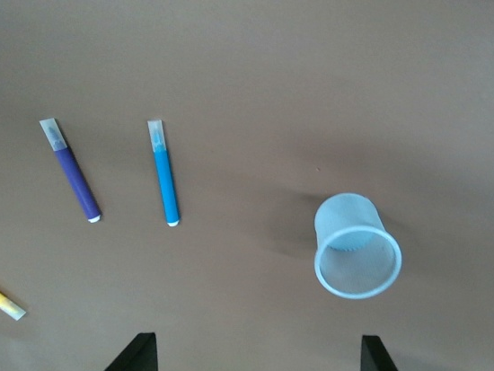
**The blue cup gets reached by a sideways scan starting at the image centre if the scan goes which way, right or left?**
right

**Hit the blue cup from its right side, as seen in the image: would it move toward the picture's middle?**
yes

